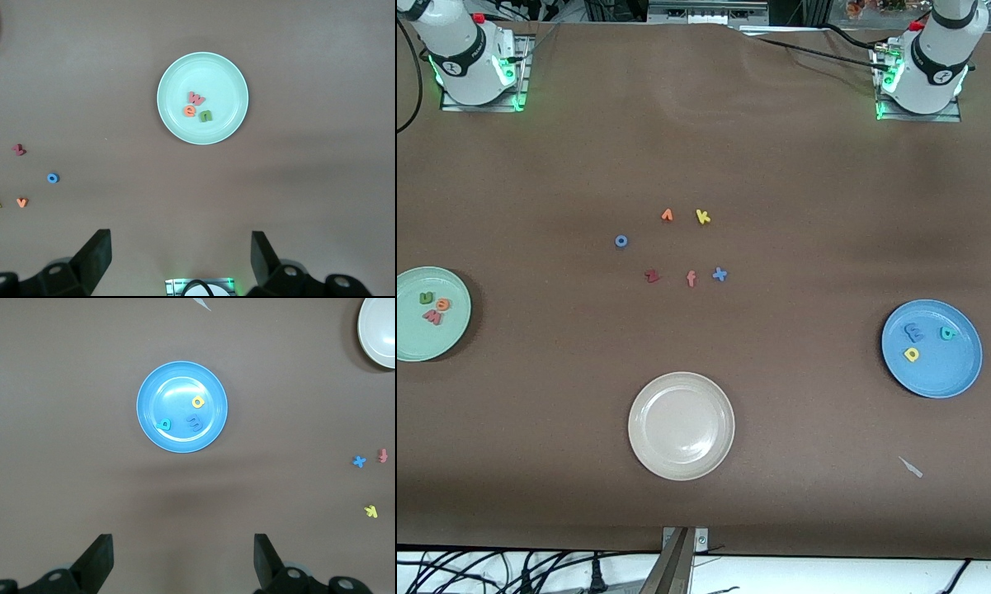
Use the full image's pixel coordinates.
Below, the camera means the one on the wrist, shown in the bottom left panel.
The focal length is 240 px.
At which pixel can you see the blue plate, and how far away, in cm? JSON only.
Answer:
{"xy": [167, 390], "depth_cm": 53.2}

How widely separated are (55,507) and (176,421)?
0.362 metres

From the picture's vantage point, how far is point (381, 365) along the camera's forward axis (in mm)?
539

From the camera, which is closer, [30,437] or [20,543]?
[30,437]

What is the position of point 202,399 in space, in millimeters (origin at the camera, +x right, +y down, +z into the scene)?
(6, -112, 535)

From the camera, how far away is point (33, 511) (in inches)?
22.58

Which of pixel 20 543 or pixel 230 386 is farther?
pixel 20 543

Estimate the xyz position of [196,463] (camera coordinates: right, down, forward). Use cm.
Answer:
(-0.7, 3.5, 56.4)

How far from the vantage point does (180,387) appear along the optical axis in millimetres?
531

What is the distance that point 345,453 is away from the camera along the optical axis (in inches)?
22.41

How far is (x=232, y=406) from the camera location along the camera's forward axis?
1.792ft

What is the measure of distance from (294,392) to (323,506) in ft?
0.951

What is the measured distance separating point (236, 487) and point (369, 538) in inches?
14.63

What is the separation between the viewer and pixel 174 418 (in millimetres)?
542

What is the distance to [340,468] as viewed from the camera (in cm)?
57.4

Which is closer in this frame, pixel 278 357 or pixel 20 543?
pixel 278 357

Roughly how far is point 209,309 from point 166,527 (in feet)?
1.674

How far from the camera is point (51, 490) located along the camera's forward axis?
22.31 inches
